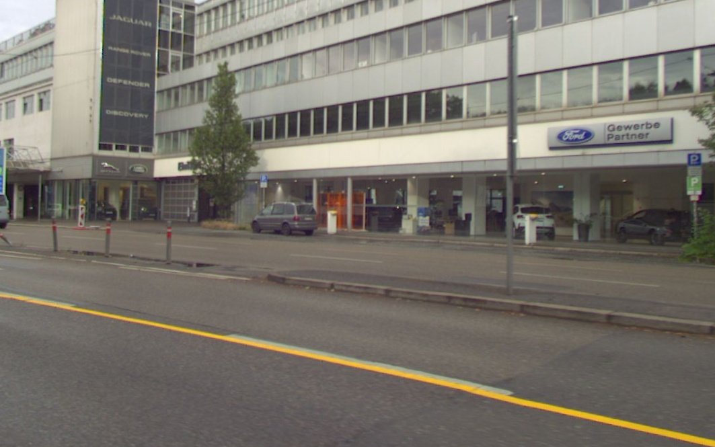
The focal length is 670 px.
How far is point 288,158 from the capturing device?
4157cm

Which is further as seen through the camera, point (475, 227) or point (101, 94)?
point (101, 94)

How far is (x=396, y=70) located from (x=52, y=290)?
27377mm

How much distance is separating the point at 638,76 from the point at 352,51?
16545 millimetres

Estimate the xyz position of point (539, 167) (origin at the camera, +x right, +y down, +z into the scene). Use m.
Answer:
(7.62, -2.35, 29.53)

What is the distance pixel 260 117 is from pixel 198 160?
565 centimetres

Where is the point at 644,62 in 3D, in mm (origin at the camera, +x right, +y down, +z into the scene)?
(11875, -6594, 29163)

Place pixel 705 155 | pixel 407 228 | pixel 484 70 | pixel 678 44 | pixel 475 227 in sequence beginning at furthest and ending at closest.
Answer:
pixel 407 228
pixel 475 227
pixel 484 70
pixel 678 44
pixel 705 155

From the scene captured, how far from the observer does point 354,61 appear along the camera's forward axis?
139ft

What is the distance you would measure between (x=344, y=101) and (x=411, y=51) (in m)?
5.01

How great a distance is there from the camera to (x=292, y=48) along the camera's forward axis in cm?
4133

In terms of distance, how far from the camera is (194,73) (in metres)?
50.0

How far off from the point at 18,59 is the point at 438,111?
4438 centimetres

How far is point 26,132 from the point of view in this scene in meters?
60.2

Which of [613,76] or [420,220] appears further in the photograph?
[420,220]

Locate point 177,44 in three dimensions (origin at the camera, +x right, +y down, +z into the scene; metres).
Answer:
(-15.54, -15.06, 55.92)

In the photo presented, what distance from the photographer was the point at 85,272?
42.6 feet

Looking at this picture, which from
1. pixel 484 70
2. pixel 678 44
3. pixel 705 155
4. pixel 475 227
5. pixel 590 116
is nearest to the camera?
pixel 705 155

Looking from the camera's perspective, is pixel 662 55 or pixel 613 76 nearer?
pixel 662 55

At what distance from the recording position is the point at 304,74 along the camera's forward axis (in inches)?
1634

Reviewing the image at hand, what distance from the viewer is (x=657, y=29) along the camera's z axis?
26002 mm

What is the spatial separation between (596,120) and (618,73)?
286cm

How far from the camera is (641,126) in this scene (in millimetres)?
26231
